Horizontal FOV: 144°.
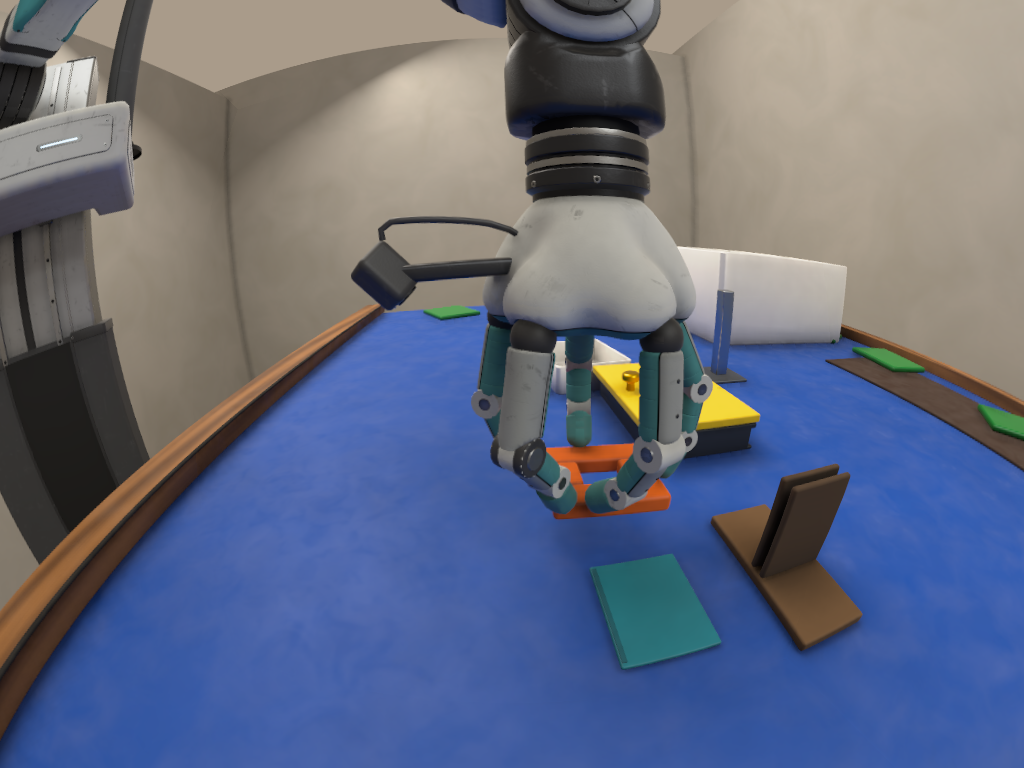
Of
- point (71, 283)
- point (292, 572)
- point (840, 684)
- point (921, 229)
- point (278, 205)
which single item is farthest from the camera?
point (278, 205)

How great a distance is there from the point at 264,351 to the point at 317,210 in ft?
3.315

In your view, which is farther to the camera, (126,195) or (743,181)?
(743,181)

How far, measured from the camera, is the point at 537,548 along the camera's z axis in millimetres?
266

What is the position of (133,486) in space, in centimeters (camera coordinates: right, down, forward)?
(-36.9, 10.0, 26.5)

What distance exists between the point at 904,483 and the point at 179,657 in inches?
24.10

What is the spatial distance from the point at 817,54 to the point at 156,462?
2.286 m

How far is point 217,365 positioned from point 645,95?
8.765 ft

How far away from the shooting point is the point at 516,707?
0.153 m

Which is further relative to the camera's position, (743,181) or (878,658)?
(743,181)

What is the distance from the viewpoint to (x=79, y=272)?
1.071ft

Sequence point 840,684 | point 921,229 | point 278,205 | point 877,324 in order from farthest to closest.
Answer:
point 278,205, point 877,324, point 921,229, point 840,684

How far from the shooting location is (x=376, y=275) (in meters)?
0.158

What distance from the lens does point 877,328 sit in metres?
1.050

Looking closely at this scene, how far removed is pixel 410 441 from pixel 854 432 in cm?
53.2

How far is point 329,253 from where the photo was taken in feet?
7.356

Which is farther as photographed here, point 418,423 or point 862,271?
point 862,271

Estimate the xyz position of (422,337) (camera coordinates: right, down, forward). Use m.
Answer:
(-0.200, -0.104, 0.888)

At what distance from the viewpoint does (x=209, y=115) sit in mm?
1632

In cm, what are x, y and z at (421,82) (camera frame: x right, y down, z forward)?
(-54.3, -180.9, 192.8)

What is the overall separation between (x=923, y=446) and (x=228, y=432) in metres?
0.861

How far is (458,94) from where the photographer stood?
197.8 cm

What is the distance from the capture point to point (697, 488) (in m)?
0.317
